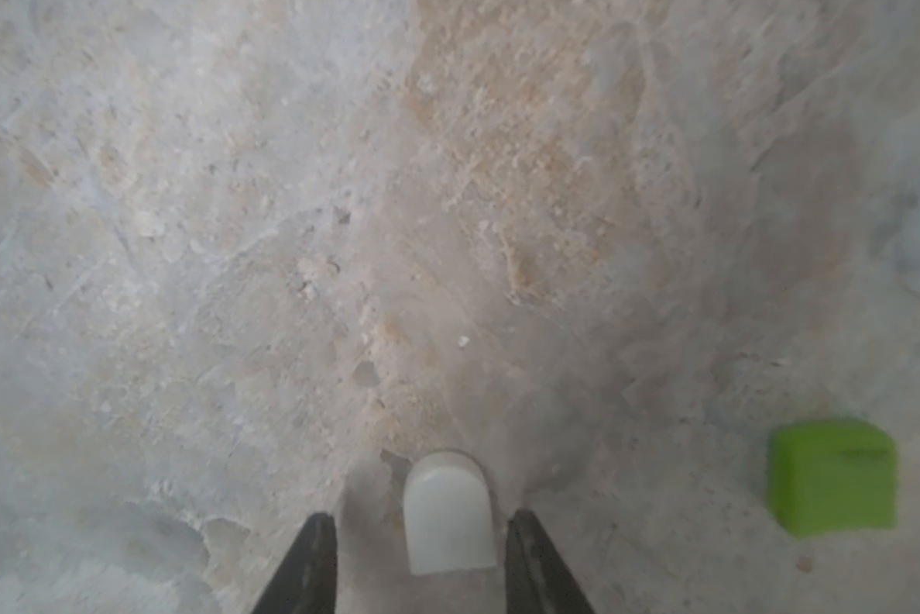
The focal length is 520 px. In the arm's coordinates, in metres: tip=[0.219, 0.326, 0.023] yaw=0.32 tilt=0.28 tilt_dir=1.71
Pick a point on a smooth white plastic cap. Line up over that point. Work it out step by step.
Smooth white plastic cap: at (450, 514)
Where the gripper would land: (420, 509)
Gap right in the picture ~ 0.006 m
Gap up in the picture ~ -0.001 m
Picture right, in the arm's axes = (cos(yaw), sin(yaw)) = (cos(0.32), sin(0.32)) = (0.949, 0.315)
Picture up, in the arm's axes = (-sin(yaw), cos(yaw)) = (-0.315, 0.949)
Move = gap right * picture right + gap up * picture up = 0.006 * (0.949, 0.315) + (-0.001) * (-0.315, 0.949) = (0.006, 0.001) m
Goal = tip + move = (0.219, 0.326) + (0.006, 0.001) = (0.225, 0.327) m
Distance to move = sqrt(0.006**2 + 0.001**2) = 0.006 m
Lined up to begin with (within 0.02 m)? 0.006 < 0.02, so yes
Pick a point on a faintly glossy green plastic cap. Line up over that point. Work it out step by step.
Faintly glossy green plastic cap: at (831, 475)
Where the gripper would land: (420, 509)
Gap right in the picture ~ 0.075 m
Gap up in the picture ~ 0.011 m
Picture right, in the arm's axes = (cos(yaw), sin(yaw)) = (cos(0.32), sin(0.32)) = (0.949, 0.315)
Picture up, in the arm's axes = (-sin(yaw), cos(yaw)) = (-0.315, 0.949)
Move = gap right * picture right + gap up * picture up = 0.075 * (0.949, 0.315) + 0.011 * (-0.315, 0.949) = (0.068, 0.034) m
Goal = tip + move = (0.219, 0.326) + (0.068, 0.034) = (0.287, 0.360) m
Distance to move = sqrt(0.068**2 + 0.034**2) = 0.076 m
Lined up to begin with (within 0.02 m)? 0.076 >= 0.02, so no
